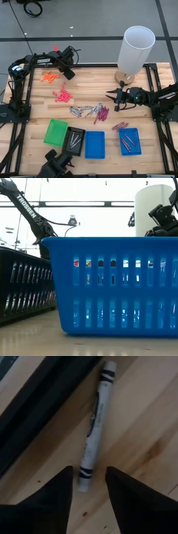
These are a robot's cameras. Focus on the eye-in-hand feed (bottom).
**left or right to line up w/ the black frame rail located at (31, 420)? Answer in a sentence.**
From the hand's current position, the black frame rail located at (31, 420) is to the left.

